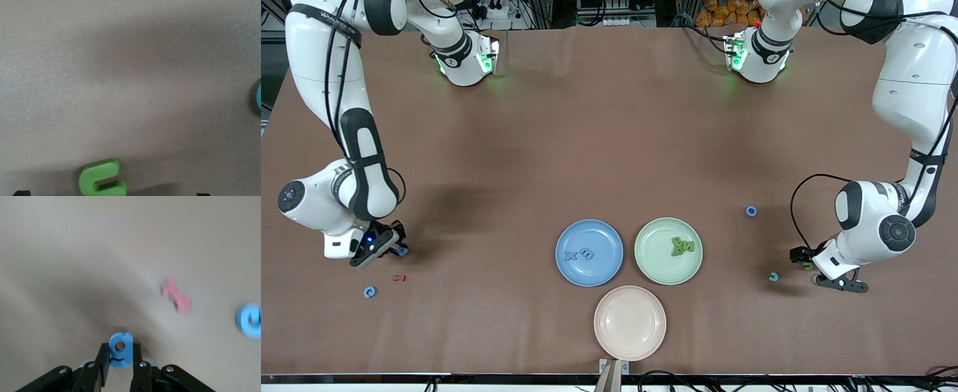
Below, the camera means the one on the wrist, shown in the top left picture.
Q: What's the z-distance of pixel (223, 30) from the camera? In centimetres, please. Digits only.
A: 15.2
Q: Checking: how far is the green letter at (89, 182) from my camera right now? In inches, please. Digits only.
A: 6.3
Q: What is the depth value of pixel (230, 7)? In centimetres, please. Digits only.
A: 15.1
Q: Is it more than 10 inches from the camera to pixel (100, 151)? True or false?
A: false
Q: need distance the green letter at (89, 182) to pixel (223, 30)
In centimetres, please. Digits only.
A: 11.3
